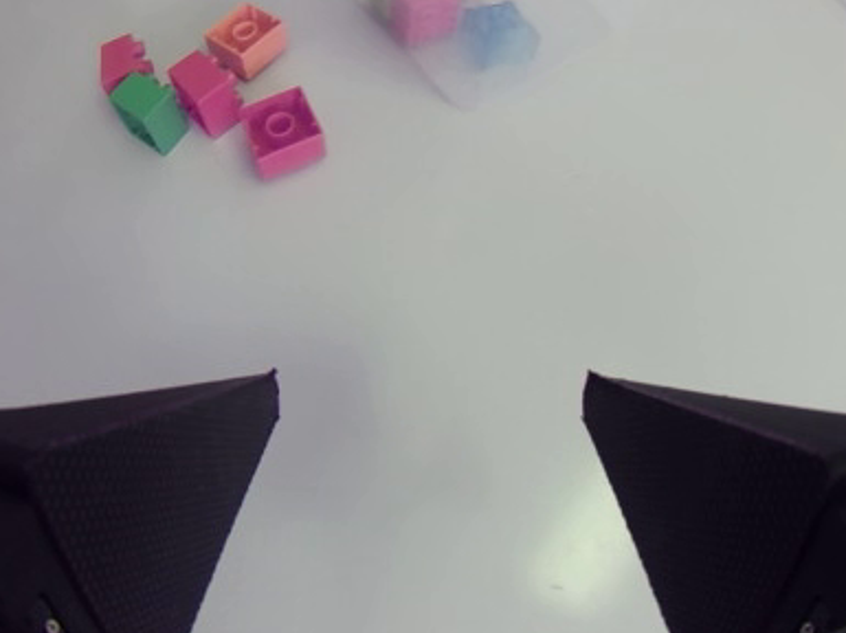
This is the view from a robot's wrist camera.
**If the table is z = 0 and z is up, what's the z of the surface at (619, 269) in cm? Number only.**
0.0

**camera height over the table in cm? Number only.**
20.5

